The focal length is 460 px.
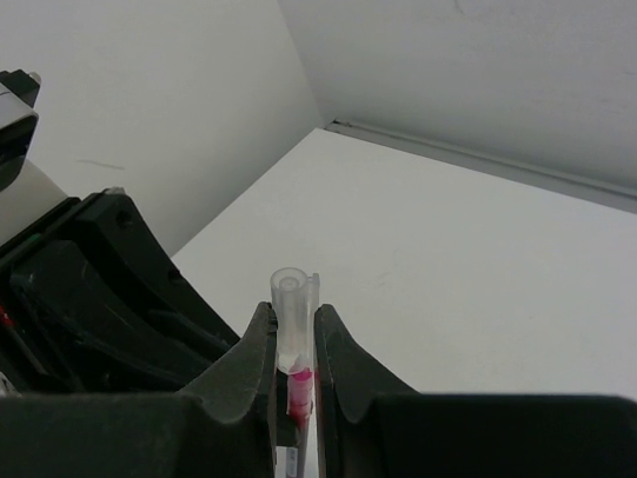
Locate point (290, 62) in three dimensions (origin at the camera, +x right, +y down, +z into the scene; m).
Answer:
(-0.057, -0.352, 0.926)

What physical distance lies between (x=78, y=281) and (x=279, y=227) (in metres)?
0.581

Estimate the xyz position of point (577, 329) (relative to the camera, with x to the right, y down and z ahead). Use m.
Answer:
(0.264, 0.092, 0.476)

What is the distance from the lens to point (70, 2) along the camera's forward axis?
63.7 centimetres

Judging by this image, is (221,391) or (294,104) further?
(294,104)

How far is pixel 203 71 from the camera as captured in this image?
806mm

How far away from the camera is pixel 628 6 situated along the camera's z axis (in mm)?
480

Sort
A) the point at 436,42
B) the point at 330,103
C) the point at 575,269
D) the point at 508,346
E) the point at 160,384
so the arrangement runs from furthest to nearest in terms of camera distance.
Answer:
the point at 330,103
the point at 436,42
the point at 575,269
the point at 508,346
the point at 160,384

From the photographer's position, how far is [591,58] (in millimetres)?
538

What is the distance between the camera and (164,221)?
85.7 centimetres

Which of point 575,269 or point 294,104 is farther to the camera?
point 294,104

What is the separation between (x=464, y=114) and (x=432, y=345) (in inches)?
15.40

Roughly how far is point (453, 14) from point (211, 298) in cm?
52.0

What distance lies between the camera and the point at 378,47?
2.501ft

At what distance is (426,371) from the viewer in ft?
1.628

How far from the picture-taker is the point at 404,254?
2.023 ft

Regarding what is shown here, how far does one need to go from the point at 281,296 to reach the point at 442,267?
1.552ft

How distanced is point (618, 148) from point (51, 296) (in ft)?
2.132

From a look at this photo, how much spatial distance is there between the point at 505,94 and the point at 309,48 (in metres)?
0.406

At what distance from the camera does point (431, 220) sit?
64.2cm

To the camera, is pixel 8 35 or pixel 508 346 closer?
pixel 508 346

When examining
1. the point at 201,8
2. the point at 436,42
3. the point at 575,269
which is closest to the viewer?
the point at 575,269

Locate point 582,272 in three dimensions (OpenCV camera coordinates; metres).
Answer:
(0.291, 0.037, 0.516)
